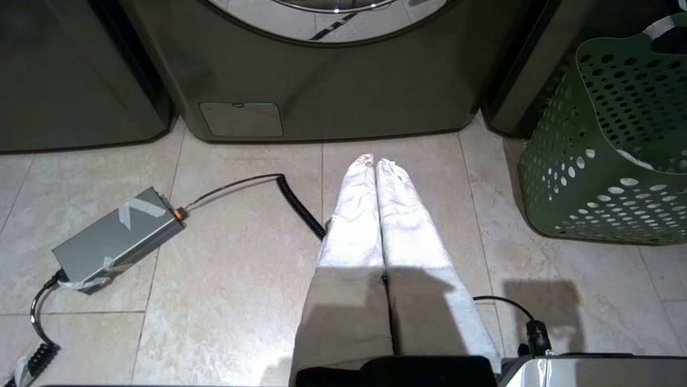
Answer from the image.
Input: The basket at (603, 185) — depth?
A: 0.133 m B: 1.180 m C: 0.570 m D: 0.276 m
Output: C: 0.570 m
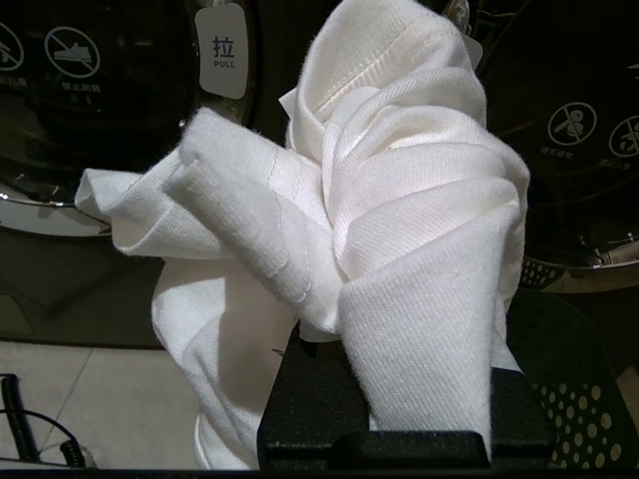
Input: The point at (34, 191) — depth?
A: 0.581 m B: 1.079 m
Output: A: 0.581 m
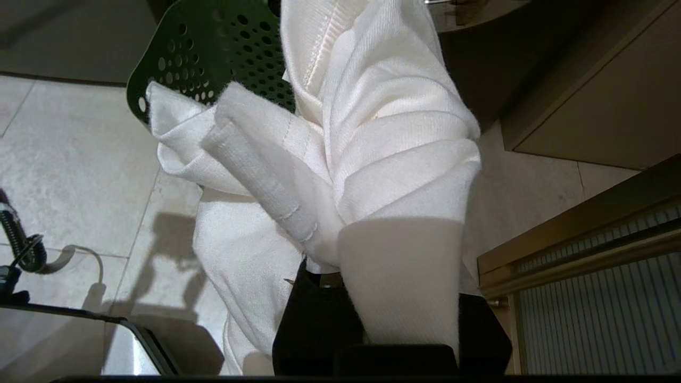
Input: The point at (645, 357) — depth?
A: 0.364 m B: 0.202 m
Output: A: 0.364 m
